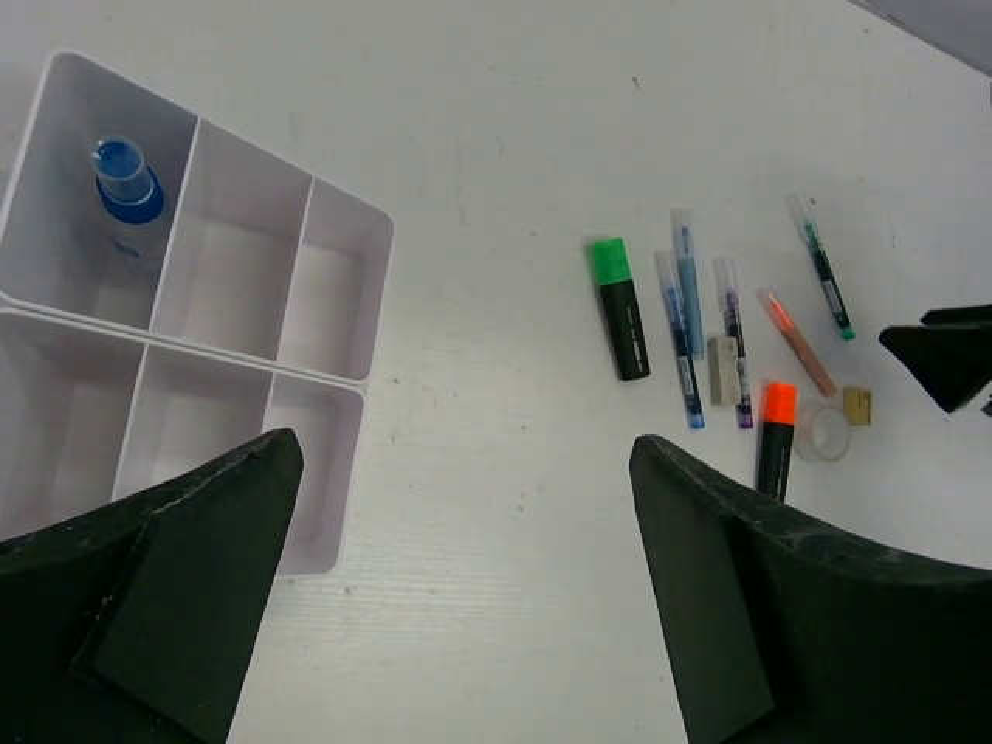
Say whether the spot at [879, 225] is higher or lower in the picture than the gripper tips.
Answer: higher
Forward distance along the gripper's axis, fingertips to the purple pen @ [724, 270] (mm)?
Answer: 308 millimeters
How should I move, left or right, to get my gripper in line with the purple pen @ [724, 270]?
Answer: right
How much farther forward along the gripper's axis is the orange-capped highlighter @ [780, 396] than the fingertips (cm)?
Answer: 22.6 centimeters
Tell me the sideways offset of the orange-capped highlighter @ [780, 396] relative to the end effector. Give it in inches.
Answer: right: 9.8 inches
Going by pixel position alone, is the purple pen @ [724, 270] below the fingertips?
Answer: no
